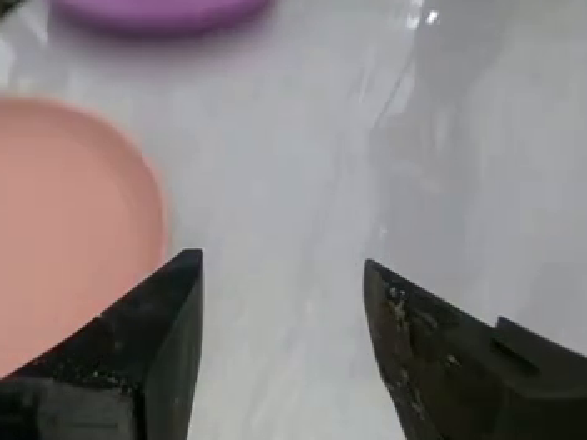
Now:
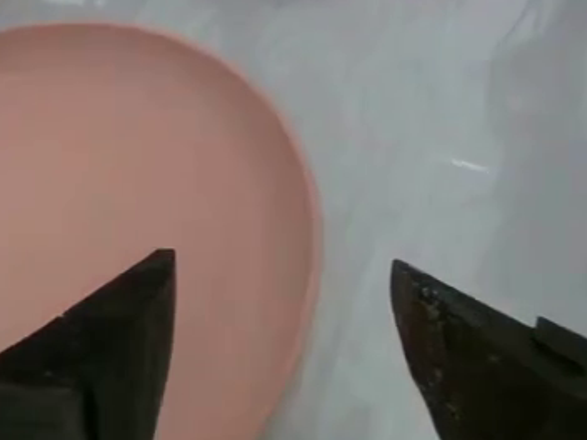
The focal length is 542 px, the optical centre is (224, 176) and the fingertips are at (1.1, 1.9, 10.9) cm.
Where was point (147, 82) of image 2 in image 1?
[60, 143]
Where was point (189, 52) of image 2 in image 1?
[96, 124]
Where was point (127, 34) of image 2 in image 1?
[48, 109]
